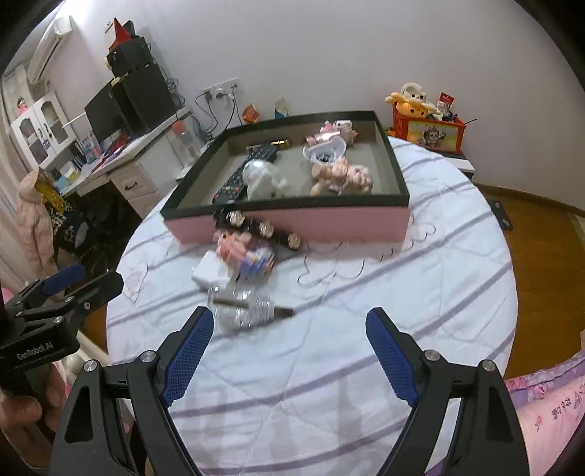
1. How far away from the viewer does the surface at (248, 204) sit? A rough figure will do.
Around 214 mm.
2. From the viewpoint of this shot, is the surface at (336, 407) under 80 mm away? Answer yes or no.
No.
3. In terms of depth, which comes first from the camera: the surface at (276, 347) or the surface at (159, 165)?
The surface at (276, 347).
